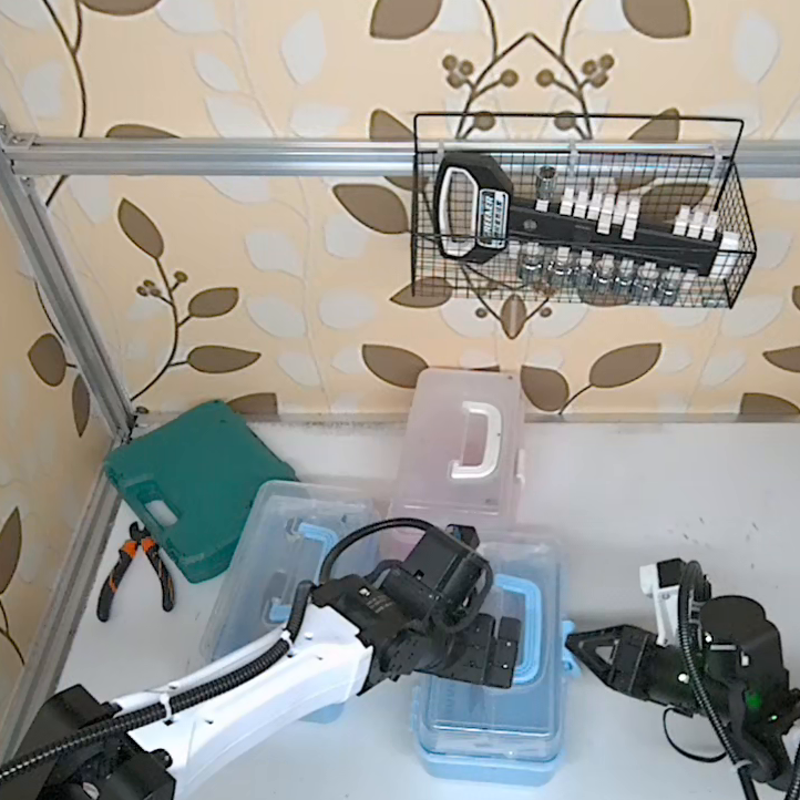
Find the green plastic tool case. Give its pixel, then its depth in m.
(196, 473), 1.092 m
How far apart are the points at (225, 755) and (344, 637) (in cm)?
11.7
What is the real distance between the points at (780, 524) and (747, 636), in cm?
44.9
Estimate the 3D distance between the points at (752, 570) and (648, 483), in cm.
18.4
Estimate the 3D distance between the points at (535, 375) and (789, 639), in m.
0.507
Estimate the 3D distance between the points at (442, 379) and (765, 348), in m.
0.465
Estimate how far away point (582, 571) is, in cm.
110.0
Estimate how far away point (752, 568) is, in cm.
106.1
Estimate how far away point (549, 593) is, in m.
0.890
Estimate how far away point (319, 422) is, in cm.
122.8
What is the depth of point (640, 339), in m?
1.151
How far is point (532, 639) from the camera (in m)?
0.856
